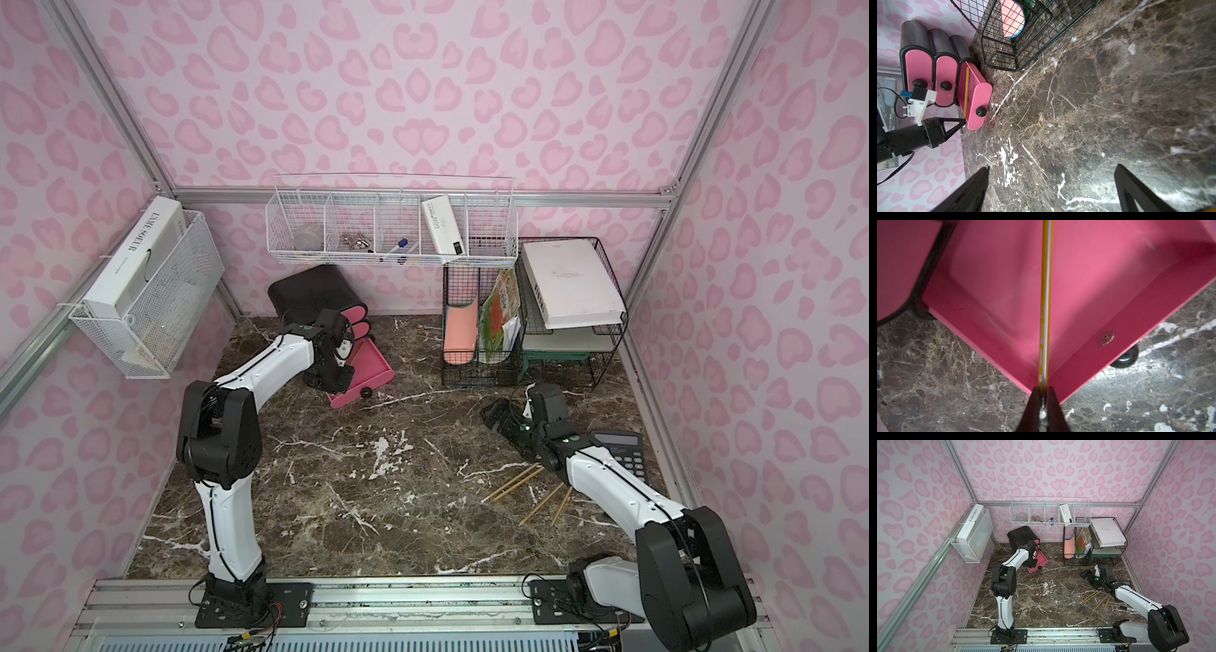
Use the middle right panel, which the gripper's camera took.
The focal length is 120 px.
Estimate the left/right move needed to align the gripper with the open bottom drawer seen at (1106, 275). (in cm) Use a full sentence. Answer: Seen from the wrist camera, the open bottom drawer seen at (1106, 275) is offset from the fingertips by 5.7 centimeters to the right.
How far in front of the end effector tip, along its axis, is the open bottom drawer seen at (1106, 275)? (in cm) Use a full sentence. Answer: Moving straight along its axis, the tool tip reaches the level of the open bottom drawer seen at (1106, 275) after 5.2 centimeters.
